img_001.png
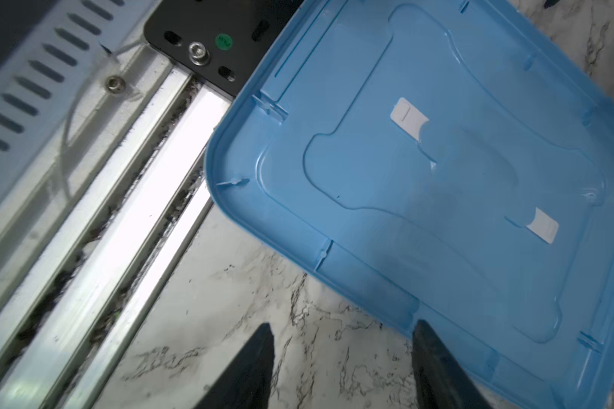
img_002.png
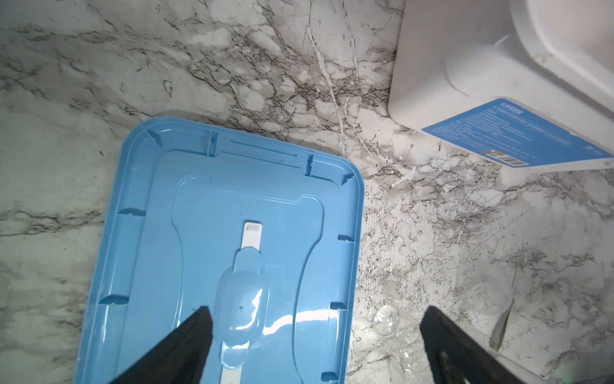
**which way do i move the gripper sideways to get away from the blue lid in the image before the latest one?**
left

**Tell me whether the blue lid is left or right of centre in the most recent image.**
left

